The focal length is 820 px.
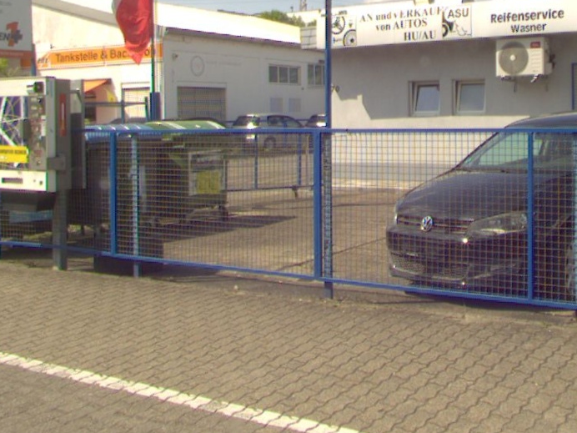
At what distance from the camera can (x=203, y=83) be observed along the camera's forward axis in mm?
31922

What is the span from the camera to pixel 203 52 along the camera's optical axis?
31.7m

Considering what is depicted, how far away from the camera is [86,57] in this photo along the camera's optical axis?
32500 mm

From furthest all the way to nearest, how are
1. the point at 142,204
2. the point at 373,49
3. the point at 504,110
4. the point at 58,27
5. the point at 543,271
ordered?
the point at 58,27 → the point at 373,49 → the point at 504,110 → the point at 142,204 → the point at 543,271

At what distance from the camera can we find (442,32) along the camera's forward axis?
48.8ft

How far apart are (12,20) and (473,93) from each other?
8573mm

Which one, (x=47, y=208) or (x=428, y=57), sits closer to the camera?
(x=47, y=208)

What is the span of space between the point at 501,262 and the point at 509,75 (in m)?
9.05

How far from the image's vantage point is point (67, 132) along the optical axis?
781cm

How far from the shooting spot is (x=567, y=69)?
14.2 m

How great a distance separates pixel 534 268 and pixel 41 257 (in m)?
5.92

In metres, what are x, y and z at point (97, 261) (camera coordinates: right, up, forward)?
(-1.83, -0.40, 8.18)

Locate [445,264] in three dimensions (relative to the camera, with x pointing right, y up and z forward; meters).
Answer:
(1.22, -0.35, 6.29)

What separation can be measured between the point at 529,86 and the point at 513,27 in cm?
125

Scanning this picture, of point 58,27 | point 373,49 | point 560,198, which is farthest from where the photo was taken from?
point 58,27

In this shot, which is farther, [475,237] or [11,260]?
[11,260]

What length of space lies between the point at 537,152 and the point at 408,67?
36.7 feet

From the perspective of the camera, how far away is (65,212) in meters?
8.36

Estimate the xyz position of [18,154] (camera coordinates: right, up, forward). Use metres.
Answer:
(-2.54, 0.58, 7.98)

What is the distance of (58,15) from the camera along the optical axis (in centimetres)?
3333

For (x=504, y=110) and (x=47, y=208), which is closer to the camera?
(x=47, y=208)

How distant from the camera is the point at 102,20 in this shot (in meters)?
31.8

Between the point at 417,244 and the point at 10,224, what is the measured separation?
15.8 ft
